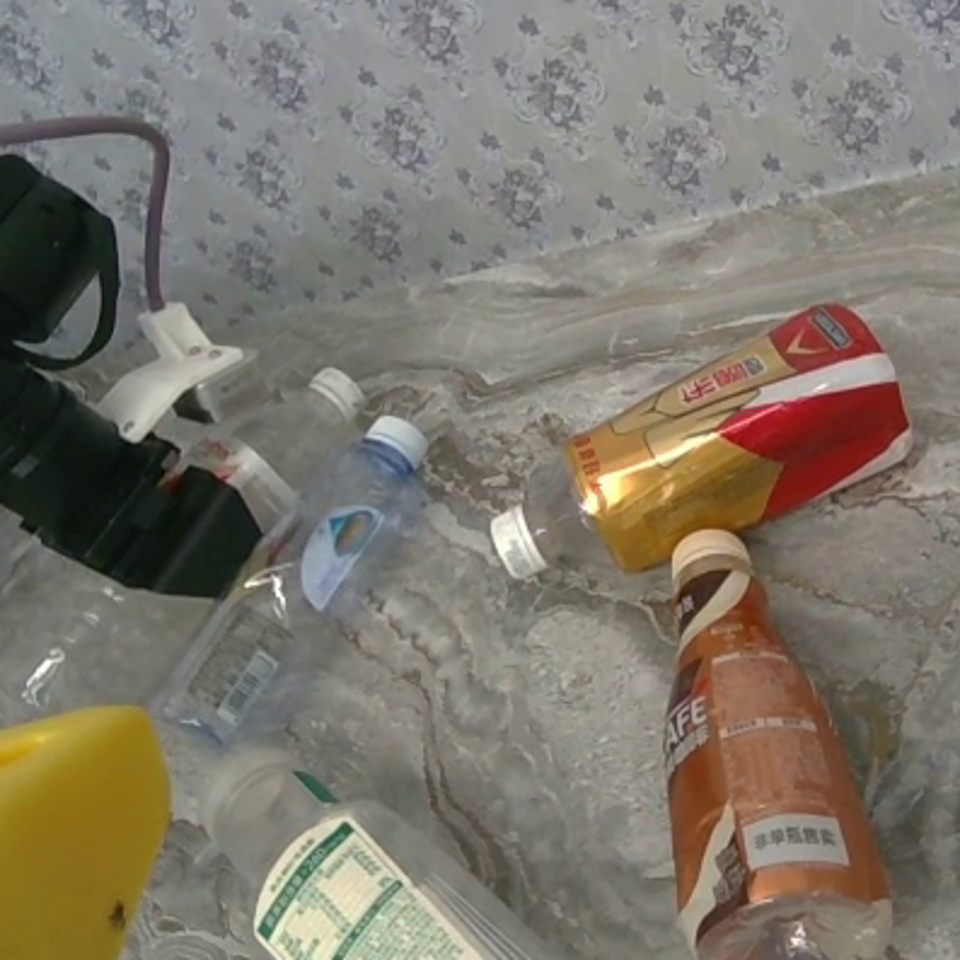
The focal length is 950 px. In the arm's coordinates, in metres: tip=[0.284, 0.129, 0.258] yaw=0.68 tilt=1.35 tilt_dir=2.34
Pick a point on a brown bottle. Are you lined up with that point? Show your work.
Brown bottle: at (760, 775)
Going straight down, the gripper lands: below the image
Gap right in the image ≈ -0.026 m
Gap up in the image ≈ 0.092 m
Image right, in the arm's axes = (cos(yaw), sin(yaw)) = (cos(0.68), sin(0.68)) = (0.778, 0.629)
Image up, in the arm's axes = (-sin(yaw), cos(yaw)) = (-0.629, 0.778)
Move = gap right * image right + gap up * image up = -0.026 * (0.778, 0.629) + 0.092 * (-0.629, 0.778) = (-0.078, 0.055) m
Goal = tip + move = (0.284, 0.129) + (-0.078, 0.055) = (0.206, 0.184) m
Distance to move = sqrt((-0.078)^2 + 0.055^2) = 0.095 m
Lined up (within 0.02 m)? 0.095 >= 0.02, so no
